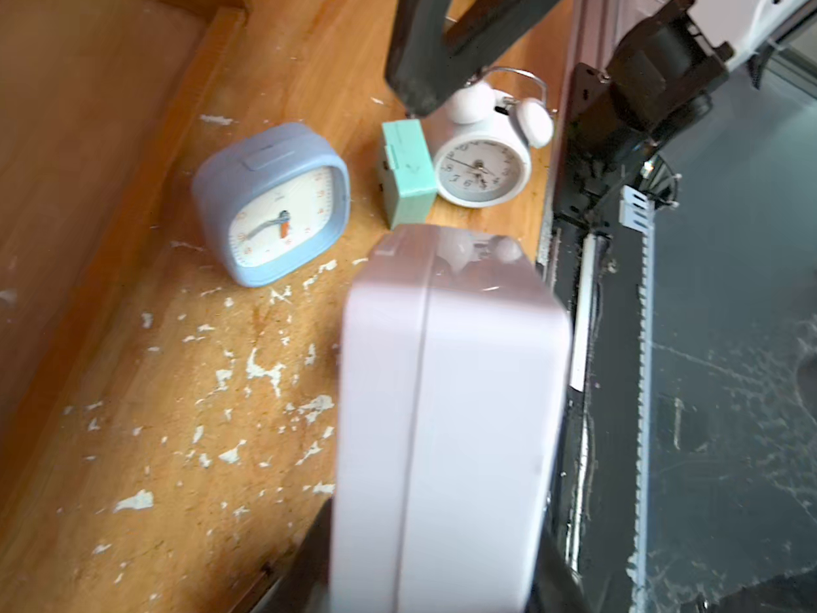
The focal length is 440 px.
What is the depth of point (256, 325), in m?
0.305
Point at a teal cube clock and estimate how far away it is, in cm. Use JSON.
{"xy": [408, 179], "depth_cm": 31.2}
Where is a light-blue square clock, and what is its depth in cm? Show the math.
Pixel: (273, 185)
Edges: (205, 239), (343, 162)
Size in the image = sqrt((343 - 205)^2 + (239 - 162)^2) = 158 px
True size: about 9.1 cm
Distance from the camera = focal length * true size / size in the image = 440 * 9.1 / 158 = 25.3 cm
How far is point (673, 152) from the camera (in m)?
0.510
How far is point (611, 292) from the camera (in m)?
0.415
